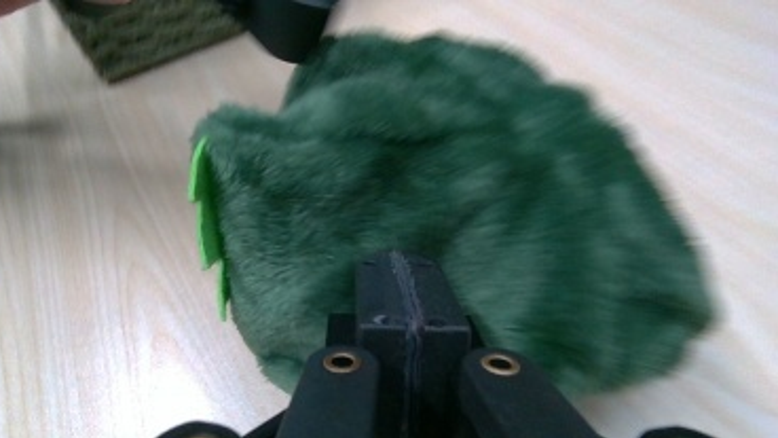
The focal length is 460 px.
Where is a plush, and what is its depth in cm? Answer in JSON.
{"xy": [434, 155], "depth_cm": 12.9}
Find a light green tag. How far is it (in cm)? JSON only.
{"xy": [201, 191], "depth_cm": 11.5}
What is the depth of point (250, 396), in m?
0.170
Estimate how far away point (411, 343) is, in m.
0.076
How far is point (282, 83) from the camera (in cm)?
28.0
